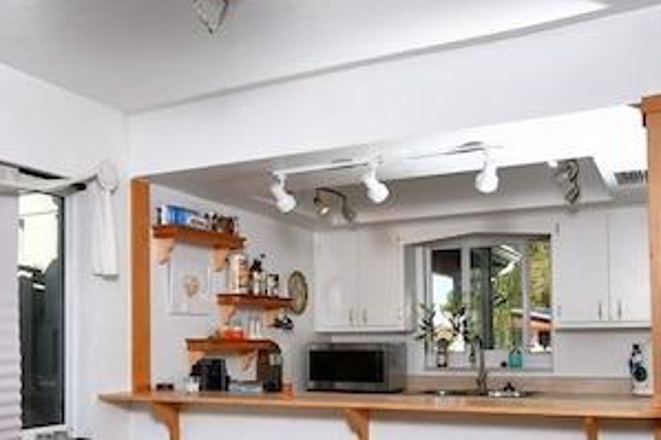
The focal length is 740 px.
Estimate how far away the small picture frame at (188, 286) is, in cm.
411.7
